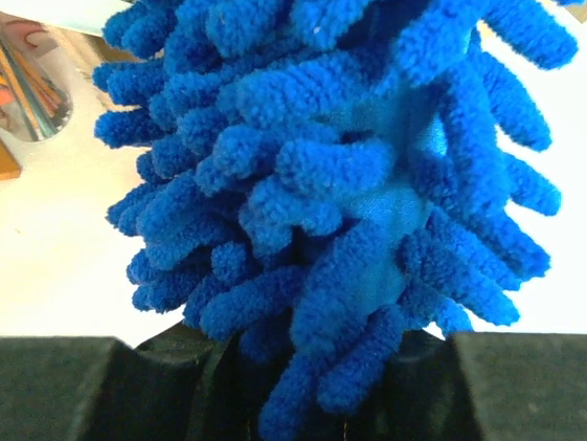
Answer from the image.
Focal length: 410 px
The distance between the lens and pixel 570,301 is 43.5 centimeters.
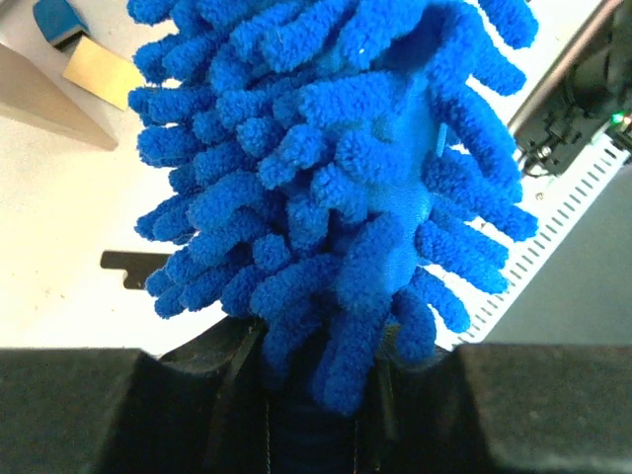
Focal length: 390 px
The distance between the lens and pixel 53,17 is 42.4 centimeters.
